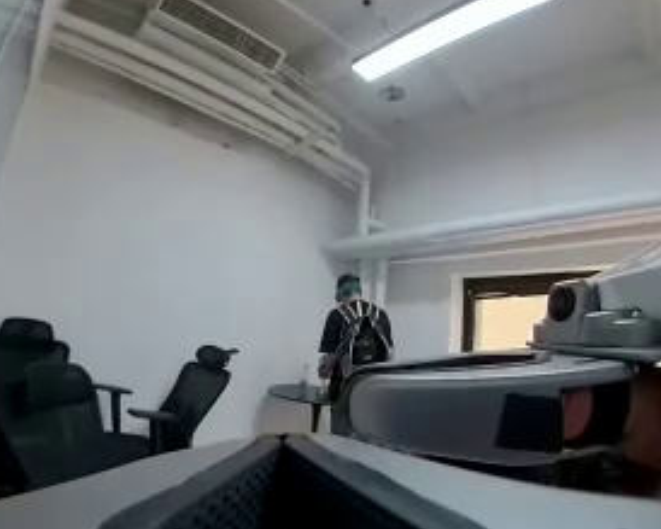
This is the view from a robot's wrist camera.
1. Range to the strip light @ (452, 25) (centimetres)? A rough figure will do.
Approximately 167cm.
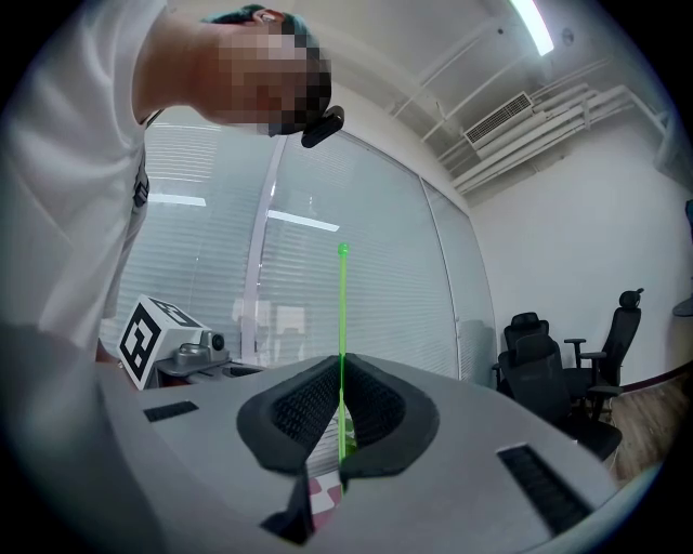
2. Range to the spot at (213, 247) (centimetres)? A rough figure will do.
Approximately 38cm.
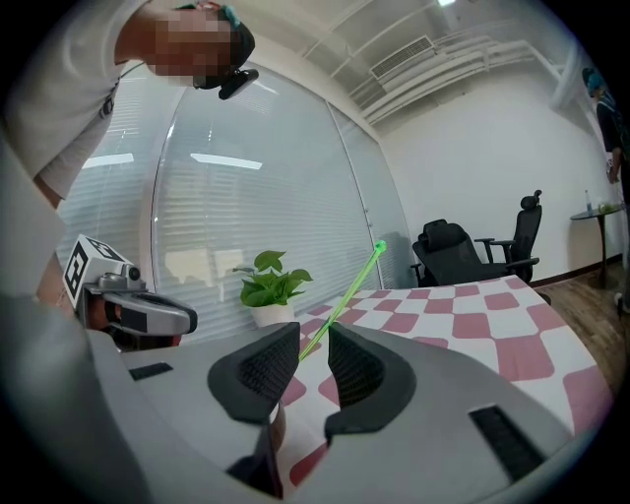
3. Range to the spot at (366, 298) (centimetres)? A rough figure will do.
Approximately 49cm.
